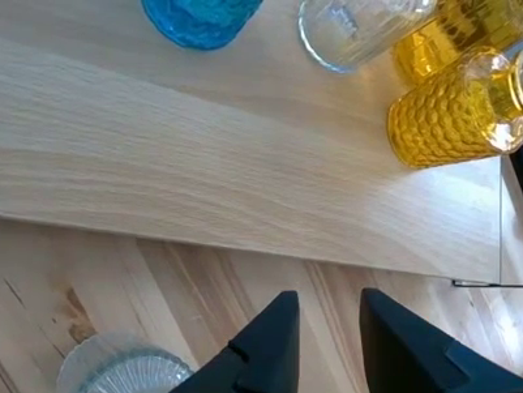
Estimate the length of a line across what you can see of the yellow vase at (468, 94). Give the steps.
True size ≈ 6.3 cm
Edge pixels: (462, 60), (480, 157)
Size in the image = √((480 - 462)² + (157 - 60)²) = 99 px
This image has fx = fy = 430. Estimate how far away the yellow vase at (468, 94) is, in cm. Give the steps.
Depth = focal length · true size / size in the image = 430 · 6.3 / 99 = 27.4 cm
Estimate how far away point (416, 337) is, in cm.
7.7
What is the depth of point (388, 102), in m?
0.329
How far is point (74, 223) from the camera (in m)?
0.212
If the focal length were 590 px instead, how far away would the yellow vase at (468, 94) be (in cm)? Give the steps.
Depth = focal length · true size / size in the image = 590 · 6.3 / 99 = 37.5 cm
